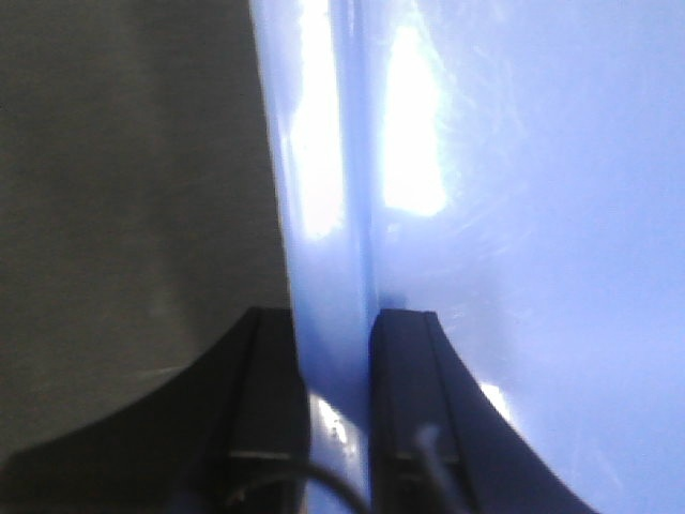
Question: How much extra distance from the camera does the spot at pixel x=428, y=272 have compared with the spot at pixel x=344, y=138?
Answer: 3.5 cm

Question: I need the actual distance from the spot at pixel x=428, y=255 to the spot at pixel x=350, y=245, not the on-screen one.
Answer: 4.8 cm

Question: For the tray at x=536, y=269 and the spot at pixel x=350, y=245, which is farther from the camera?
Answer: the tray at x=536, y=269

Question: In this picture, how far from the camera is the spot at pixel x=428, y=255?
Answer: 14.2 cm

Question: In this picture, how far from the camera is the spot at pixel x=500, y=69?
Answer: 12.8 cm

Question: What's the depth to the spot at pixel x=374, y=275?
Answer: 14.4 cm

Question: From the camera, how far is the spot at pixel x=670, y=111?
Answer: 12.9 cm

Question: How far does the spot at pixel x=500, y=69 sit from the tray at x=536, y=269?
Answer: 5.3 cm

